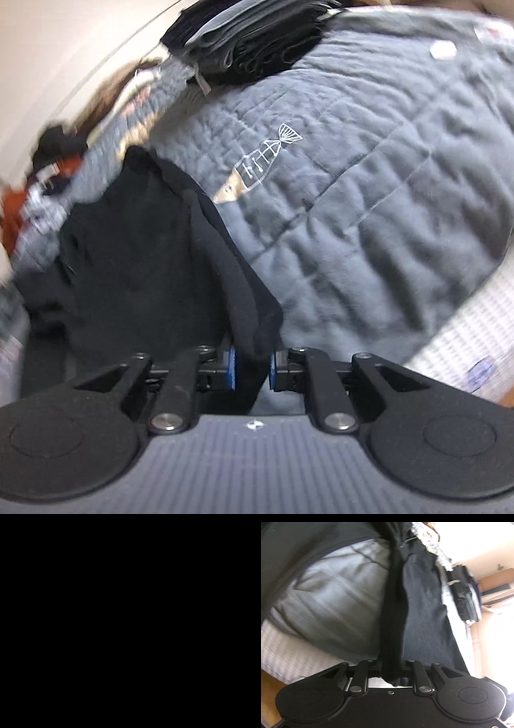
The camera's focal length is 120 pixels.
1. Figure out whether the black garment seen at <424, 610> or the point at <370, 622> is nearer the camera.
the point at <370, 622>
2. Figure out whether the point at <425, 715> or the point at <393, 575> is nearer the camera.
the point at <425, 715>
3. Figure out whether the point at <347, 603> or the point at <349, 534> is nearer the camera.
the point at <347, 603>
